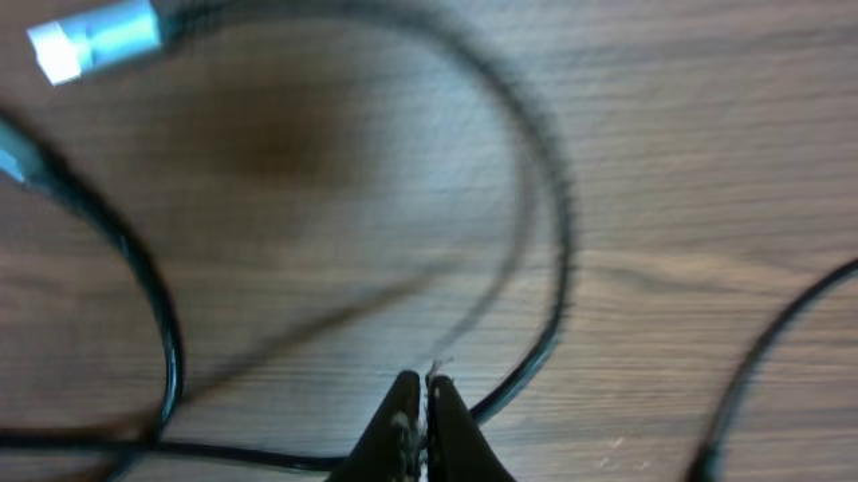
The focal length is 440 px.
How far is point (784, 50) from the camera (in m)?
0.146
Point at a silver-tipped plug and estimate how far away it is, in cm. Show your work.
Position in the image: (90, 40)
Opposite edges: (38, 58), (159, 21)
Apparent size = √((159 − 38)² + (58 − 21)²) = 127 px
Real size ≈ 3.3 cm
Distance = focal length × real size / apparent size = 440 × 3.3 / 127 = 11.4 cm
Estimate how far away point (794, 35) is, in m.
0.145
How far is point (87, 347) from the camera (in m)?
0.136
